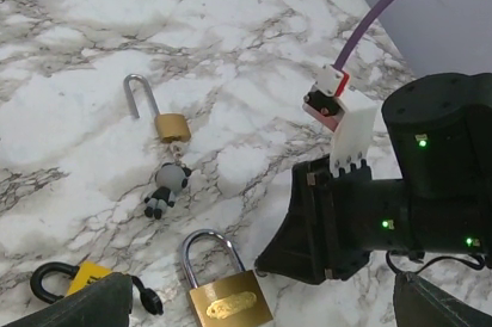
Sideways, where's the panda charm compared to the fingertips? Left by 0.090 m
From the camera, how far is the panda charm? Approximately 0.419 m
whats the distance gripper tips -> the brass padlock located at x=231, y=307 Approximately 0.263 m
